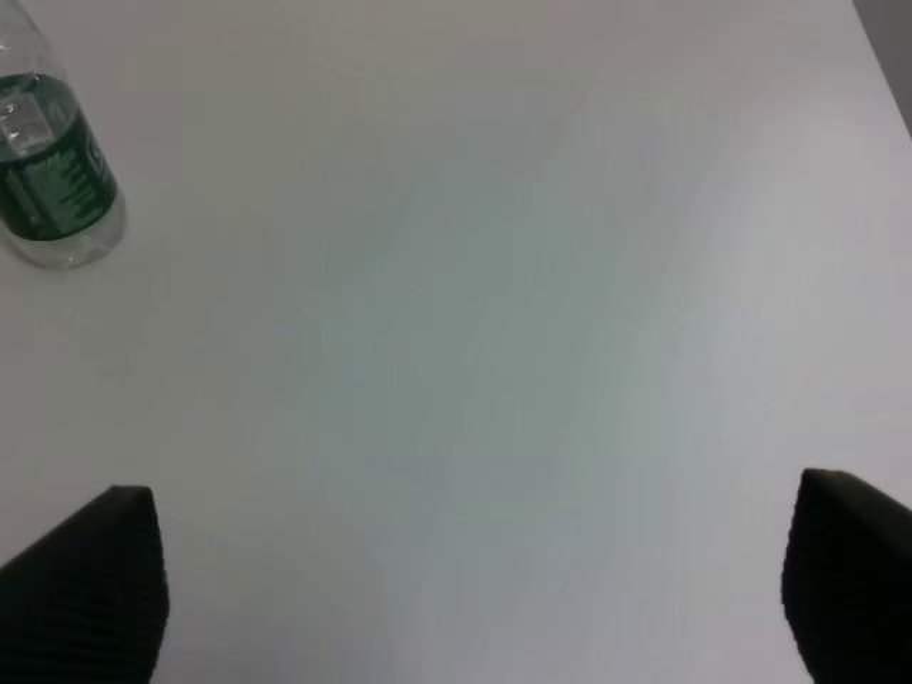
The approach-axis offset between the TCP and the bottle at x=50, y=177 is 24.6 centimetres.
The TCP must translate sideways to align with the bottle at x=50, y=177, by 16.3 centimetres left.
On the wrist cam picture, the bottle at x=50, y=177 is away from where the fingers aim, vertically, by 0.5 centimetres up.
